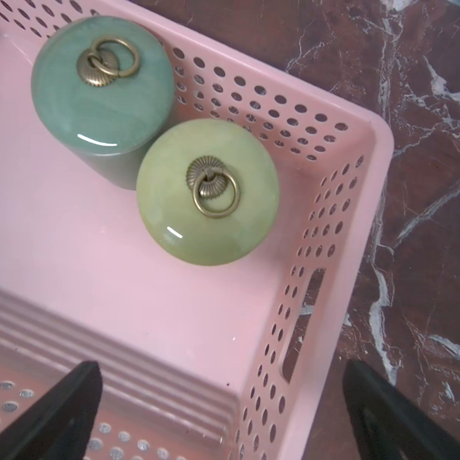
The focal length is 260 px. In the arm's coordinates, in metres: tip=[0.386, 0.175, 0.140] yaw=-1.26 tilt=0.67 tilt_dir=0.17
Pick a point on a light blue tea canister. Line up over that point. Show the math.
Light blue tea canister: at (101, 77)
Spot straight below the gripper: (206, 322)
Error right in the picture ≈ -0.063 m
Error up in the picture ≈ 0.130 m
Picture right, in the arm's axes = (cos(yaw), sin(yaw)) = (cos(-1.26), sin(-1.26)) = (0.306, -0.952)
Picture up, in the arm's axes = (-sin(yaw), cos(yaw)) = (0.952, 0.306)
Move = error right * picture right + error up * picture up = -0.063 * (0.306, -0.952) + 0.130 * (0.952, 0.306) = (0.104, 0.100) m
Goal = tip + move = (0.386, 0.175) + (0.104, 0.100) = (0.490, 0.275) m
Length of the move = sqrt(0.104^2 + 0.100^2) = 0.144 m
Lined up before moving (within 0.02 m)? 0.144 >= 0.02, so no
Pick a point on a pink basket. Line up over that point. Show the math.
Pink basket: at (17, 275)
Spot straight below the gripper: (206, 322)
Error right in the picture ≈ -0.155 m
Error up in the picture ≈ 0.035 m
Picture right, in the arm's axes = (cos(yaw), sin(yaw)) = (cos(-1.26), sin(-1.26)) = (0.306, -0.952)
Picture up, in the arm's axes = (-sin(yaw), cos(yaw)) = (0.952, 0.306)
Move = error right * picture right + error up * picture up = -0.155 * (0.306, -0.952) + 0.035 * (0.952, 0.306) = (-0.014, 0.158) m
Goal = tip + move = (0.386, 0.175) + (-0.014, 0.158) = (0.372, 0.333) m
Length of the move = sqrt((-0.014)^2 + 0.158^2) = 0.159 m
Lined up before moving (within 0.02 m)? 0.159 >= 0.02, so no
